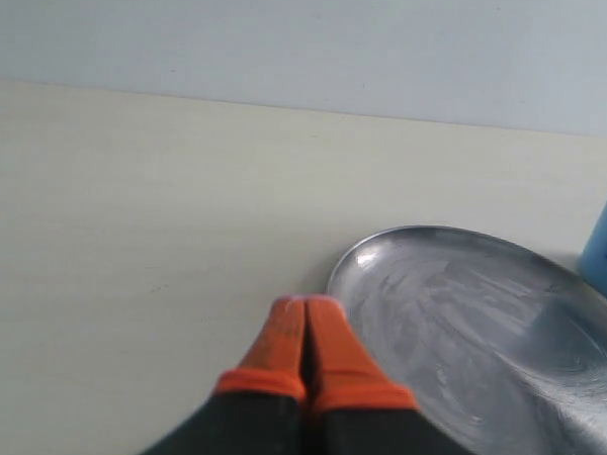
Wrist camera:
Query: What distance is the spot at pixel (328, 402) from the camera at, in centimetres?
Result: ~7.8 centimetres
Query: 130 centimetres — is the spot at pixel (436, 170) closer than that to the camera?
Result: yes
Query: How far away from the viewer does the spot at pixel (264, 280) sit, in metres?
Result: ~0.393 metres
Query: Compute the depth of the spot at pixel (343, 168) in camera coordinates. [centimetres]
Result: ~56.0 centimetres
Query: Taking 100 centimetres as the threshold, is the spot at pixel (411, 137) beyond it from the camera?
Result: no
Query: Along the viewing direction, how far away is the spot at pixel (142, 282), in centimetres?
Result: ~37.2 centimetres
